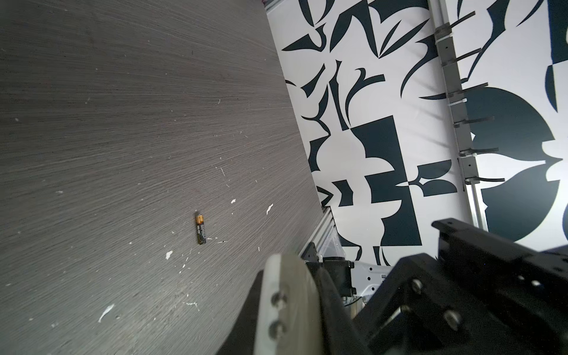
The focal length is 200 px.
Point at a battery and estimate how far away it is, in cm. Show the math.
Position in the image: (202, 240)
Edge pixels: (198, 212), (202, 243)
Size in the image = sqrt((202 - 198)^2 + (243 - 212)^2) = 31 px
Physical size: about 4.7 cm
Distance = focal length * physical size / size in the image = 200 * 4.7 / 31 = 30.3 cm
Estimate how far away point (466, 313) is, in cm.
9.1
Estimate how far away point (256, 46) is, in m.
0.56
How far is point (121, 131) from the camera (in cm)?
25.4
